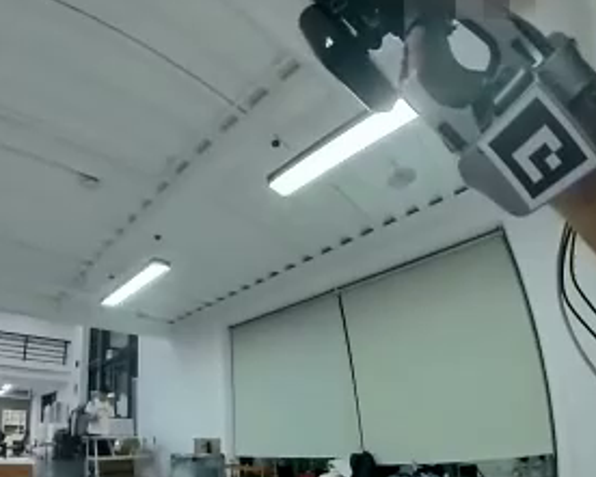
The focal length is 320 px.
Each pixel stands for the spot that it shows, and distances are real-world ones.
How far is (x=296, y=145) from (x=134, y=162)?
1.116m

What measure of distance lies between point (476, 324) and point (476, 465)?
1311 mm

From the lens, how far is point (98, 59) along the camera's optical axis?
1.473 meters

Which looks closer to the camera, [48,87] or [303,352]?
[48,87]

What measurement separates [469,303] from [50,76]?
3677mm

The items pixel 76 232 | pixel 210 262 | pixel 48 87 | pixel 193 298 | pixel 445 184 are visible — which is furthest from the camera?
pixel 193 298

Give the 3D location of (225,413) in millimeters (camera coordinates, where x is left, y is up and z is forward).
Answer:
(891, -2333, 3879)

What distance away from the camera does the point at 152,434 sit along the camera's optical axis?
14.412ft

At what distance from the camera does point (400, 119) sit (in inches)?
70.74

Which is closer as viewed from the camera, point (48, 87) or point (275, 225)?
point (48, 87)

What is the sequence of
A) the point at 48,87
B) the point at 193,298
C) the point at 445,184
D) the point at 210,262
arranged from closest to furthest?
1. the point at 48,87
2. the point at 445,184
3. the point at 210,262
4. the point at 193,298

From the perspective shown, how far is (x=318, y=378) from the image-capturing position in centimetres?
360.9

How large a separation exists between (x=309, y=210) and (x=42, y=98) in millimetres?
2224

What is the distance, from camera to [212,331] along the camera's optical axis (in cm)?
447.5

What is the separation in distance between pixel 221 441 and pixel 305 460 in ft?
3.934

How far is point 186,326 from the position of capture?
4812mm

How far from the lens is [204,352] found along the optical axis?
14.585ft

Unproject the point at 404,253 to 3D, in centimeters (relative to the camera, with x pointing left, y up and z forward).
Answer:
(-107.7, -12.6, 343.3)

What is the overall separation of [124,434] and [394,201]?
15.353 ft

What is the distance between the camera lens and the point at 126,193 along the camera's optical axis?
2.348 meters

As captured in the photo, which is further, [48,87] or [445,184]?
[445,184]

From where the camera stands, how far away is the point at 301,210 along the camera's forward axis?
3023 millimetres

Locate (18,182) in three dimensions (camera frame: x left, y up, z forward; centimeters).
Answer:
(197.9, 55.9, 190.0)
